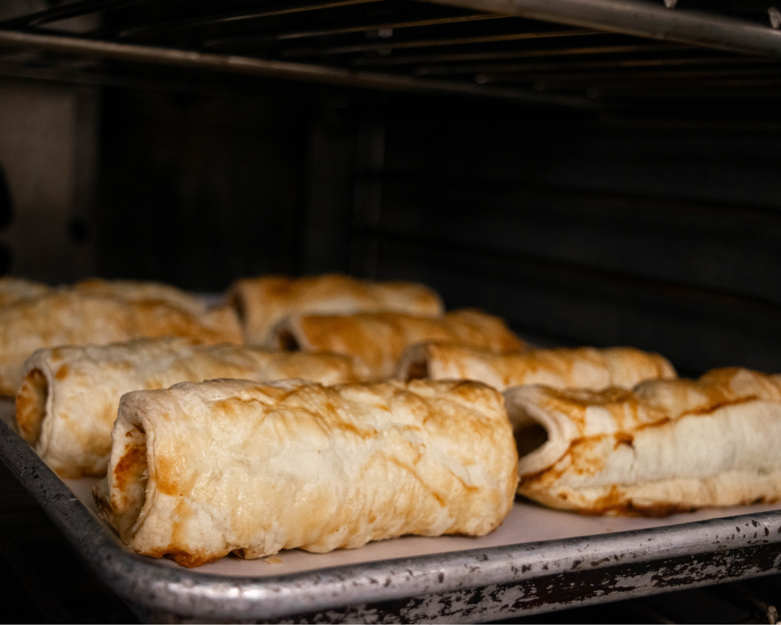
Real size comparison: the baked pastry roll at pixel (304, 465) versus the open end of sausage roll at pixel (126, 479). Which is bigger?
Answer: The baked pastry roll
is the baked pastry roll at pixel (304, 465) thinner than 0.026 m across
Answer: No
